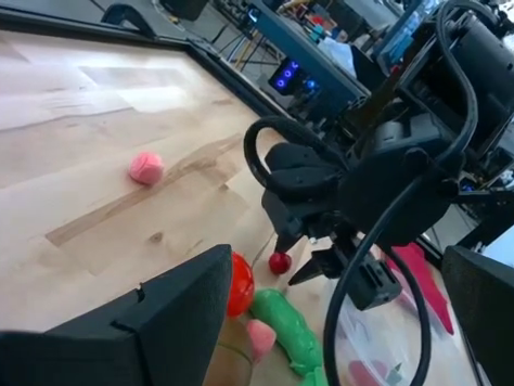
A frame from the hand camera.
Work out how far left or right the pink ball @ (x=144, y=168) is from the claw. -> 7.1in to the left
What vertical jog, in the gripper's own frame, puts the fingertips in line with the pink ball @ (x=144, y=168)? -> 1.5in down
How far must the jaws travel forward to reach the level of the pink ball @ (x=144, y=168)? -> Around 10.0in
